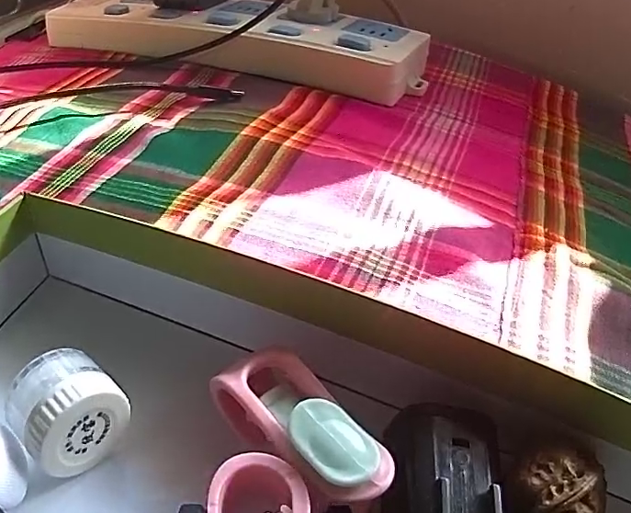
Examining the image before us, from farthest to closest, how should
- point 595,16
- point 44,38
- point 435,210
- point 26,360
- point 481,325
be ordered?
point 44,38
point 595,16
point 435,210
point 481,325
point 26,360

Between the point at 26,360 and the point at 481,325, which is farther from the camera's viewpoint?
the point at 481,325

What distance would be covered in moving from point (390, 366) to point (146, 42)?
0.281 metres

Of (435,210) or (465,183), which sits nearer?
(435,210)

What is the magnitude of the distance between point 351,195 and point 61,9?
282mm

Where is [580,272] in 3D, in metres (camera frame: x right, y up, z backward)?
(0.104, -0.002, -0.205)

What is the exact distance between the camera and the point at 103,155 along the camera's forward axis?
0.239 m

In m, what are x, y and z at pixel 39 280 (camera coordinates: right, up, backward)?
(-0.090, -0.005, -0.171)

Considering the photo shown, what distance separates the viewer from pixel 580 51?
1.210ft

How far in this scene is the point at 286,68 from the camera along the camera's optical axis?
305 mm

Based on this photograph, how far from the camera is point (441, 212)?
219mm

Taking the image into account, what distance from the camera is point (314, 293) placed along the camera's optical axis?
0.446ft

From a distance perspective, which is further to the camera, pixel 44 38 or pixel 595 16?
pixel 44 38

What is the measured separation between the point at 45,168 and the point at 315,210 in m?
0.122

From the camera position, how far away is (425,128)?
283 millimetres

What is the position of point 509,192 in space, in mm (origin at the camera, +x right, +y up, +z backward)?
(88, 32, -247)

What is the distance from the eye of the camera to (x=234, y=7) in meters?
0.341

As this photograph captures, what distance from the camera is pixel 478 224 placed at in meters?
0.219

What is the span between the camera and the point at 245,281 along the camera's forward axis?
0.142 m

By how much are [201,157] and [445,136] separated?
0.122 m

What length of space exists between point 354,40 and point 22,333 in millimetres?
225

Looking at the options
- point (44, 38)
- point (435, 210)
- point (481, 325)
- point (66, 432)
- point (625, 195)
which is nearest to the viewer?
point (66, 432)

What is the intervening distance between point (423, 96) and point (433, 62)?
0.201 feet
